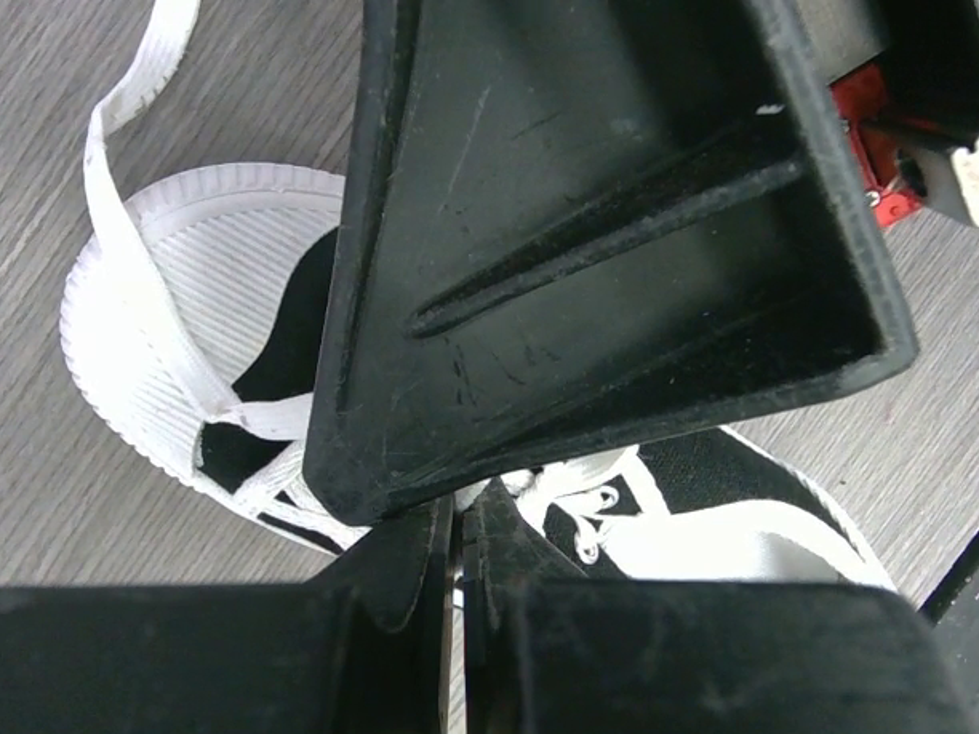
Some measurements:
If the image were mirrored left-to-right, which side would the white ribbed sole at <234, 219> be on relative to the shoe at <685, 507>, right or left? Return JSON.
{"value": "right"}

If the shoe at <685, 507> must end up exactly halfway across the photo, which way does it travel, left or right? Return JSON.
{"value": "left"}

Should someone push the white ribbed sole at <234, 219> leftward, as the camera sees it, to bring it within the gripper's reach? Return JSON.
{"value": "no"}

